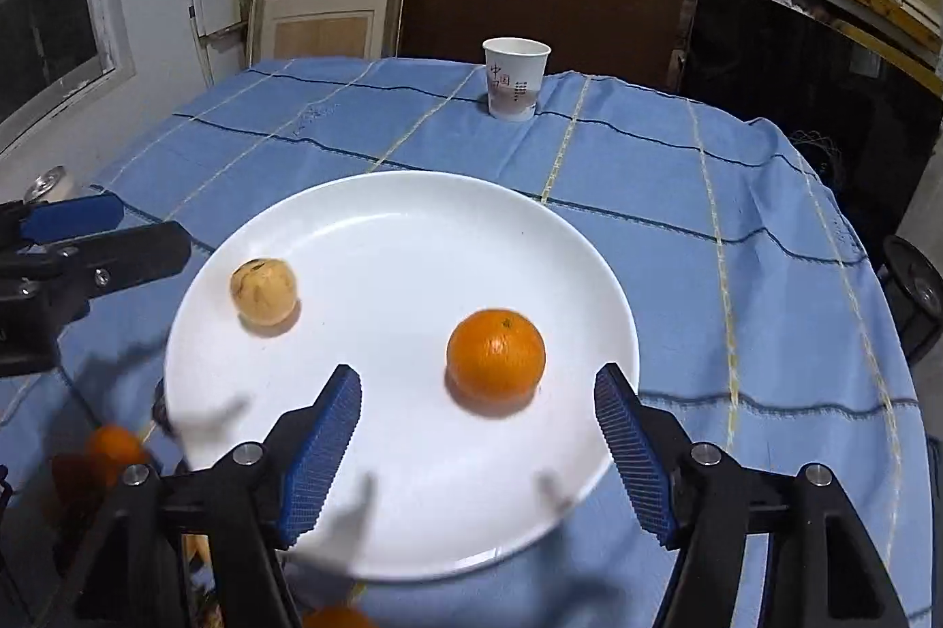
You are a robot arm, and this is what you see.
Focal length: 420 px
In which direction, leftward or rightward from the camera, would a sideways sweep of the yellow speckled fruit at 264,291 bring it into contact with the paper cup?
rightward
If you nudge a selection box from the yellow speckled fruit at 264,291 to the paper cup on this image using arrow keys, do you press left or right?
right
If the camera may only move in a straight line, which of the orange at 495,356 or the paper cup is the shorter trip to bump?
the orange
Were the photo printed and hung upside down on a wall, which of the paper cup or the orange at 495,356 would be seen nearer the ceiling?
the orange
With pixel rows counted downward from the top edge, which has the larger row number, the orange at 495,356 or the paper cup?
the orange
